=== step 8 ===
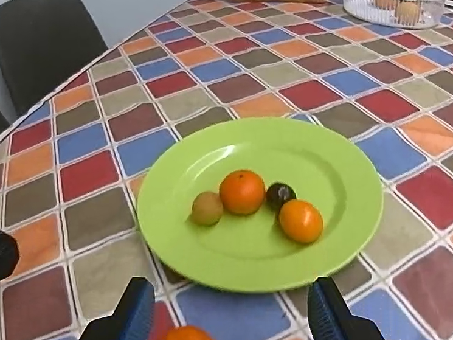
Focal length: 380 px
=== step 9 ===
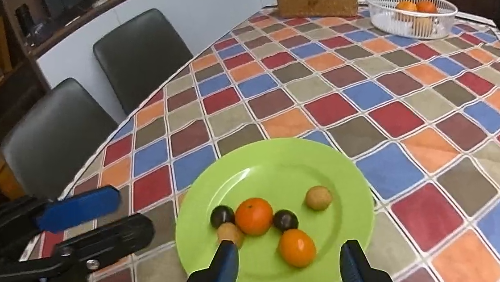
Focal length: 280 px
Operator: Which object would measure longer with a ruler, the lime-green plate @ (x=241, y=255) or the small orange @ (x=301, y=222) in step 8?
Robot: the lime-green plate
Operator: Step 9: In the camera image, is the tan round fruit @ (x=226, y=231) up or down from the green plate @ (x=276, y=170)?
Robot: down
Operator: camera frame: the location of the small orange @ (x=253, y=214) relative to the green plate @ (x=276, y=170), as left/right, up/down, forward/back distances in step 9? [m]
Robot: 0.019 meters left, 0.046 meters down and 0.070 meters back
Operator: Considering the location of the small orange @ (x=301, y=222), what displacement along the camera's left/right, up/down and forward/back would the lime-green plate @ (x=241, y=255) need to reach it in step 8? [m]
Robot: 0.047 meters right, 0.027 meters up and 0.009 meters back
